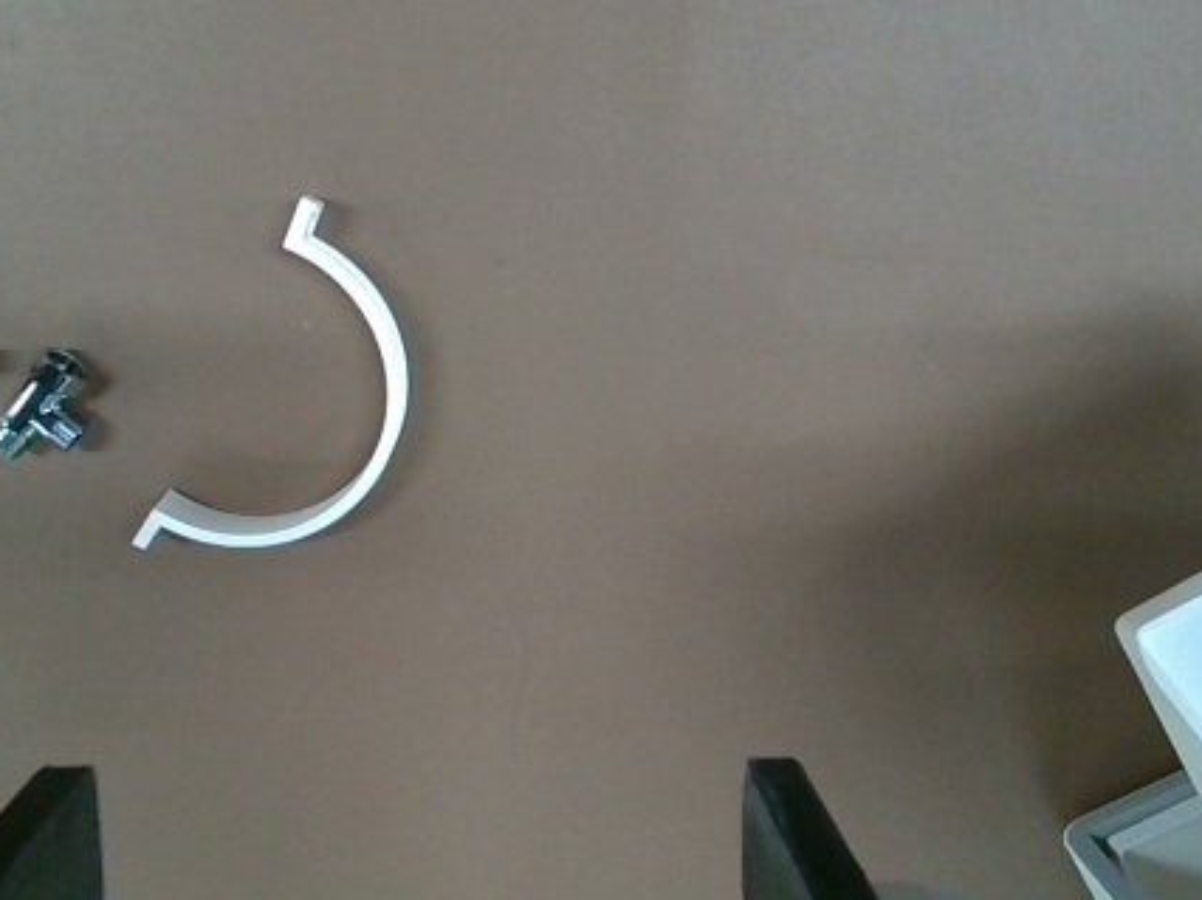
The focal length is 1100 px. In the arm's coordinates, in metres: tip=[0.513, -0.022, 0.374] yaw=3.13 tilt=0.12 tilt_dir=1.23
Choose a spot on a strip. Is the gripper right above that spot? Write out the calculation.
Strip: pixel (399, 390)
Spot straight below the gripper: (506, 343)
Gap right in the picture ~ -0.052 m
Gap up in the picture ~ -0.021 m
Picture right, in the arm's axes = (cos(yaw), sin(yaw)) = (cos(3.13), sin(3.13)) = (-1.000, 0.012)
Picture up, in the arm's axes = (-sin(yaw), cos(yaw)) = (-0.012, -1.000)
Move = gap right * picture right + gap up * picture up = -0.052 * (-1.000, 0.012) + (-0.021) * (-0.012, -1.000) = (0.052, 0.020) m
New position = tip + move = (0.513, -0.022) + (0.052, 0.020) = (0.565, -0.002) m
Distance to move = sqrt(0.052**2 + 0.020**2) = 0.056 m
Lined up (within 0.02 m)? 0.056 >= 0.02, so no
